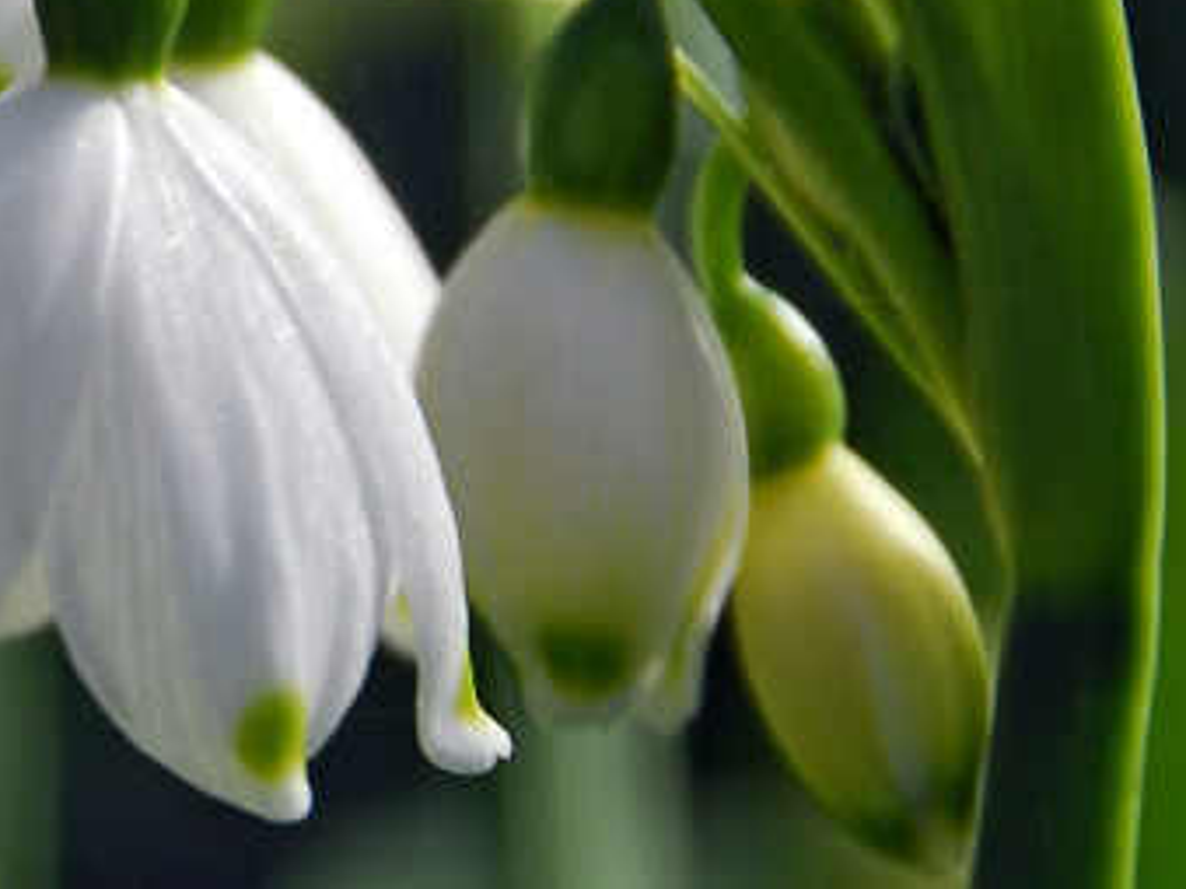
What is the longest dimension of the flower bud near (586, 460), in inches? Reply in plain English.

The longest visible dimension of the flower bud near (586, 460) is 0.5 inches.

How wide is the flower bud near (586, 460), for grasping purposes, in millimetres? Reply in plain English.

The flower bud near (586, 460) measures 7 millimetres across.

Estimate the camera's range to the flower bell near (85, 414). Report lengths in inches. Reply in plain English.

The z-distance from the camera to the flower bell near (85, 414) is 5.6 inches.

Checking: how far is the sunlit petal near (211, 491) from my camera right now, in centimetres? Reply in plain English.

The sunlit petal near (211, 491) lies at roughly 14.0 centimetres from the camera.

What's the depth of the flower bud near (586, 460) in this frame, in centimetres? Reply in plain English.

Seen from the camera, the flower bud near (586, 460) lies at a depth of 15.0 centimetres.

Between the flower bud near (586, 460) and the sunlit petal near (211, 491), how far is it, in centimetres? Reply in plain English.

Measured in 3D, the distance from the sunlit petal near (211, 491) to the flower bud near (586, 460) is 1.3 centimetres.

